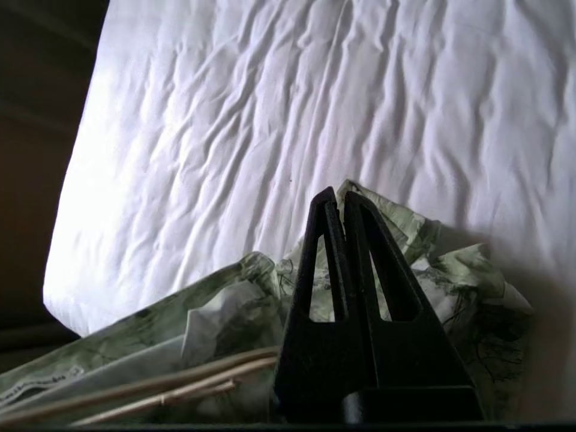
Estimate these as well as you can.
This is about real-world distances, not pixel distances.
> I'd like to know the distance between the spot at pixel (133, 64) and the spot at pixel (277, 139). Reply in plain English.
39.1 centimeters
> How far is the spot at pixel (64, 111) from where the picture was taken? Reply in plain English.
It's roughly 150.4 centimeters from the lens.
> What's the camera's distance to the spot at pixel (277, 139)? Reply in plain English.
It's roughly 52.6 centimeters from the lens.
> Can you tell how far the spot at pixel (162, 275) is from the camera? Reply in plain English.
It's roughly 61.1 centimeters from the lens.
> I'm trying to tell which is farther from the camera, the spot at pixel (133, 64) or the spot at pixel (559, 389). Reply in plain English.
Looks like the spot at pixel (133, 64).
> What's the distance from my viewpoint to the spot at pixel (152, 257)? Reply in plain English.
Somewhere near 63.1 centimeters.
